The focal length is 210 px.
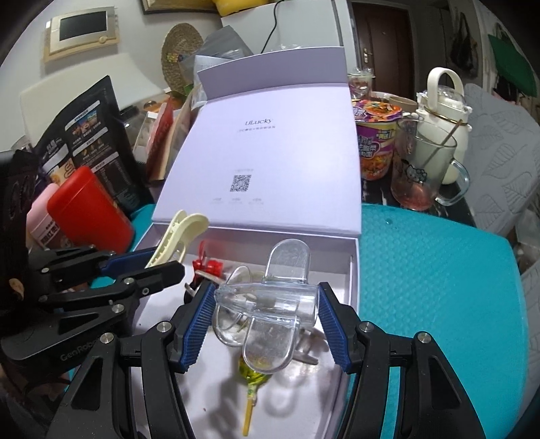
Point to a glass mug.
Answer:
(425, 172)

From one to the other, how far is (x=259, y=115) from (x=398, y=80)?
3620 millimetres

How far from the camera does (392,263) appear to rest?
0.180 m

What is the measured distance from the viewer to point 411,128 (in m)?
0.209

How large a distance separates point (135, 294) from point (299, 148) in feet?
0.609

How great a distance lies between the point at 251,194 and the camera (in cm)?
18.9

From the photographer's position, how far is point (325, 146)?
0.184m

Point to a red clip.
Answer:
(206, 267)

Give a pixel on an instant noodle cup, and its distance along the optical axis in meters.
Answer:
(376,142), 0.238 meters

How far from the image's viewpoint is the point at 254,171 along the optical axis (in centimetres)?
19.7

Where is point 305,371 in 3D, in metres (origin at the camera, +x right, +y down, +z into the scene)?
(0.032, 0.113, 0.138)

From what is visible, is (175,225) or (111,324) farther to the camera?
(175,225)

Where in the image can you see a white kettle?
(446, 101)

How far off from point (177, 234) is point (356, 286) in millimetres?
139

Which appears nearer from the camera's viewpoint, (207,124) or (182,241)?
(182,241)

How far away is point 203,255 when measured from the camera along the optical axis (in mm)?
211

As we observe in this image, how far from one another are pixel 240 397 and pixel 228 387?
14mm

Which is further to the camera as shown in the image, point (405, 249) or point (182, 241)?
point (405, 249)

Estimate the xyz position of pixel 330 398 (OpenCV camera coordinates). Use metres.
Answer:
(0.050, 0.129, 0.115)

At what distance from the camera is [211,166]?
21.8 centimetres

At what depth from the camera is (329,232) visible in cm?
15.7

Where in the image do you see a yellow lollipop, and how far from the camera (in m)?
[251,395], 0.125 m

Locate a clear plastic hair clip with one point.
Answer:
[270,304]
